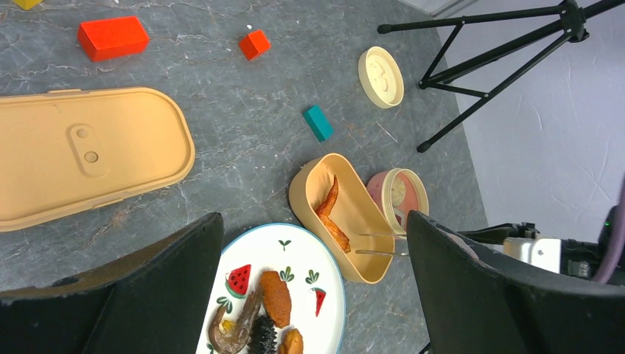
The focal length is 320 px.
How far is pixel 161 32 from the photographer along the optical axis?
0.346m

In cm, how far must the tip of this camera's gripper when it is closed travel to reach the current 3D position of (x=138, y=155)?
23.0

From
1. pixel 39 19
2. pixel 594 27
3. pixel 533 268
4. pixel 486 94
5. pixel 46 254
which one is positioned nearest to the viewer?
pixel 533 268

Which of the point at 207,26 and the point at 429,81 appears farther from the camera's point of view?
the point at 429,81

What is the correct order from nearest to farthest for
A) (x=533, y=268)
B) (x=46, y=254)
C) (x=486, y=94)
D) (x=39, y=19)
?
(x=533, y=268) → (x=46, y=254) → (x=39, y=19) → (x=486, y=94)

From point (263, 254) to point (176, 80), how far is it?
216mm

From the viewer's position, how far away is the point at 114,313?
0.069 m

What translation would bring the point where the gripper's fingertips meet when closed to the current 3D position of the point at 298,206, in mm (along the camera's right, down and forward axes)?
(-22, 18, 254)

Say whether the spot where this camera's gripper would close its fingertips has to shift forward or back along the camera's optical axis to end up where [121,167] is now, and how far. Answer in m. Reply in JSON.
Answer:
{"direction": "forward", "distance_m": 0.140}

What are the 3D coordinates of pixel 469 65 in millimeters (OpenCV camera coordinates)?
(303, -226, 634)

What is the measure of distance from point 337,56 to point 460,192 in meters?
0.457

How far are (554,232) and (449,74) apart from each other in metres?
0.483

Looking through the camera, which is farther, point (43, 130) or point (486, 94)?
point (486, 94)

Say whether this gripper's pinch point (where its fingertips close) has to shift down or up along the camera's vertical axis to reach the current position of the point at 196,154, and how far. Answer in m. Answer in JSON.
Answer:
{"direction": "up", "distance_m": 0.044}

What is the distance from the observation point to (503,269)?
8.0 cm

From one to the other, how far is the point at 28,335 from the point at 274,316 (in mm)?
327

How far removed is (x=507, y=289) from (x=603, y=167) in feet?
2.857

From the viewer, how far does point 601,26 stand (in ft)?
2.213

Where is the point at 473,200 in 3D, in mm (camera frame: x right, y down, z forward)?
(401, 57, 816)

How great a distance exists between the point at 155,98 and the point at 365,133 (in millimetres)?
347

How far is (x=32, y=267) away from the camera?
243 millimetres

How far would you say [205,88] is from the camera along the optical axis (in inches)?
14.52

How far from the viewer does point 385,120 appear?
61.0 cm

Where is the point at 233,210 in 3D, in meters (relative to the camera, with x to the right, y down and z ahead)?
(-0.096, 0.037, 0.364)

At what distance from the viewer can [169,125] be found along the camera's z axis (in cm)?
32.6

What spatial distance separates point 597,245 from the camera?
343 mm

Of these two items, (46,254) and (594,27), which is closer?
(46,254)
